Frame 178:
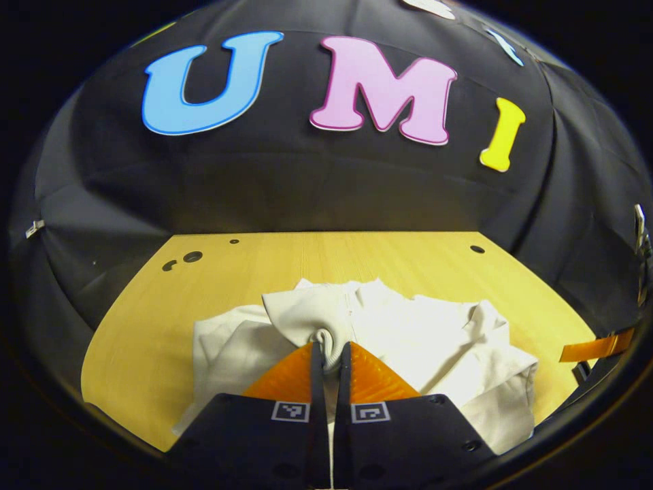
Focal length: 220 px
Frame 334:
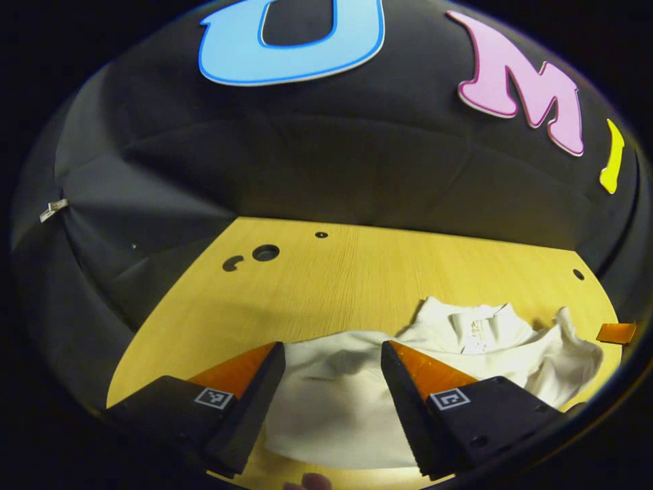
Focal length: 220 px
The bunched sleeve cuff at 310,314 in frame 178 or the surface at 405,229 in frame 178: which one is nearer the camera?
The bunched sleeve cuff at 310,314 in frame 178, by the look of it.
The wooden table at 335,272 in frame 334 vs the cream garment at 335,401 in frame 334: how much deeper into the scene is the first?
It's 207 mm farther away.
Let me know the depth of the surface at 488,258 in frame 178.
Estimated at 520 mm.
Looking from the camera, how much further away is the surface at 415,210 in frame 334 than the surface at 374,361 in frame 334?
Close to 213 mm.
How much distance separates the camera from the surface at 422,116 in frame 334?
The depth is 256 mm.
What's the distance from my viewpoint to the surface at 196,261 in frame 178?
482 mm or so.
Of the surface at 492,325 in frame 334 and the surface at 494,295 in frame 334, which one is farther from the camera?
The surface at 494,295 in frame 334 lies farther out.
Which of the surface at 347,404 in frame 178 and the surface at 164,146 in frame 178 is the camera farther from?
The surface at 164,146 in frame 178, by depth.
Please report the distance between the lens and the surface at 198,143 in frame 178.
Maybe 385 mm.
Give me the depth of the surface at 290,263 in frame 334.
Somewhere near 395 mm.
